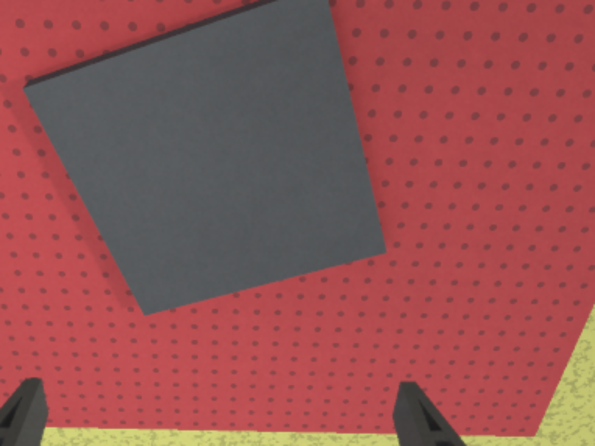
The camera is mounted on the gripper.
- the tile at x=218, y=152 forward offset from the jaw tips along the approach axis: 109 millimeters
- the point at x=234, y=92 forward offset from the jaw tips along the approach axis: 109 millimeters
